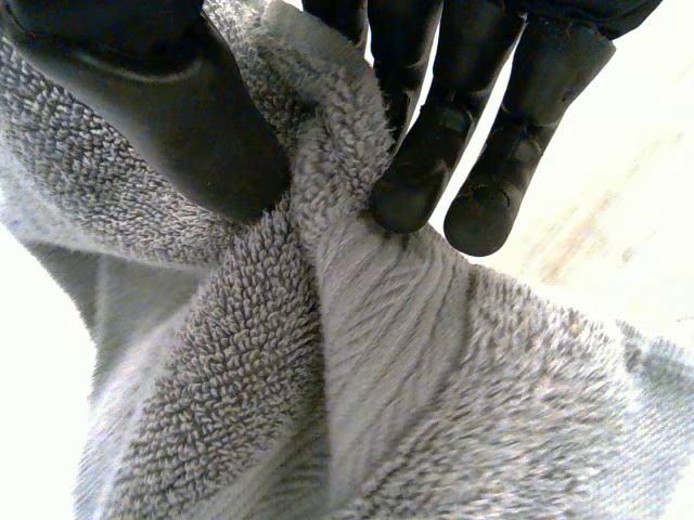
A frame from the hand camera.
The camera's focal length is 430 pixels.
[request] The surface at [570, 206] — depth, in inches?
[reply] Approx. 21.2 in
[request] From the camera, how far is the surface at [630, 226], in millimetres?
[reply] Approx. 494 mm
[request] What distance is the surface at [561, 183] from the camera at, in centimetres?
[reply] Approx. 55.1 cm
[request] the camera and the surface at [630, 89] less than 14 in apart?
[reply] No
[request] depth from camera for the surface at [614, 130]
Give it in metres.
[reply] Approx. 0.524 m
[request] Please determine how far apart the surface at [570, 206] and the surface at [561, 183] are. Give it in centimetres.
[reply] Approx. 3.4 cm
